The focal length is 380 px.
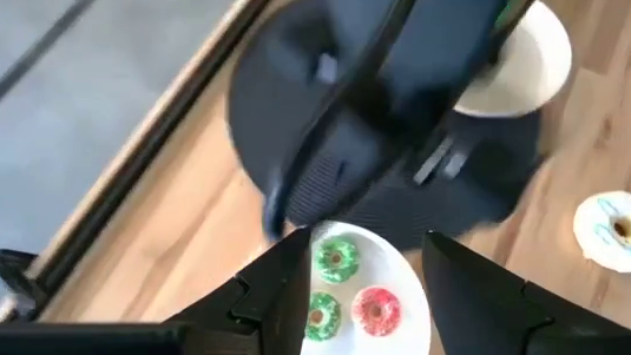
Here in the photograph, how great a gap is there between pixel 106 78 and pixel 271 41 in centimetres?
132.5

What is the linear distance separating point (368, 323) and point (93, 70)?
1.65 m

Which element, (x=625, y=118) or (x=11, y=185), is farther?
(x=11, y=185)

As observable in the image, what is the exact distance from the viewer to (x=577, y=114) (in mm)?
445

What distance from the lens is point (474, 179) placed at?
220 mm

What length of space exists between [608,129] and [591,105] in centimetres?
3.5

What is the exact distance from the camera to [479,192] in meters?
0.22

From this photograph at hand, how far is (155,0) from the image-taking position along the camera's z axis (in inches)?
67.22

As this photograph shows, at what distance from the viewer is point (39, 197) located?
4.624 feet

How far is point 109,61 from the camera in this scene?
63.11 inches

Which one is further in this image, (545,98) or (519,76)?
(519,76)

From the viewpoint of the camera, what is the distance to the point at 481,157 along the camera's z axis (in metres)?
0.23

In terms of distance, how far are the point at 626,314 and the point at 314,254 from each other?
323mm

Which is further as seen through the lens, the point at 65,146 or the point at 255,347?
the point at 65,146

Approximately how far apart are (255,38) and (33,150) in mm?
1366

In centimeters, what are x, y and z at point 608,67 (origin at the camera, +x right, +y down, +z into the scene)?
(37.8, -14.2, 46.7)

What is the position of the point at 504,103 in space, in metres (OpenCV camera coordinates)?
(0.228, -0.090, 0.446)

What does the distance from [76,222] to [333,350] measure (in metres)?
0.30

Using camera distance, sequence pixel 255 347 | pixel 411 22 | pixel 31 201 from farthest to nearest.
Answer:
pixel 31 201, pixel 411 22, pixel 255 347

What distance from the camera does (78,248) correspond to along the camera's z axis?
16.55 inches

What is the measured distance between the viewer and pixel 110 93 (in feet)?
5.06

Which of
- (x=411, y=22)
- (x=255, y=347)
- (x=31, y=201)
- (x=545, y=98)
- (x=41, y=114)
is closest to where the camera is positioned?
(x=255, y=347)

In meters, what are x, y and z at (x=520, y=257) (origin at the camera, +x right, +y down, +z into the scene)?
(0.219, 0.086, 0.390)
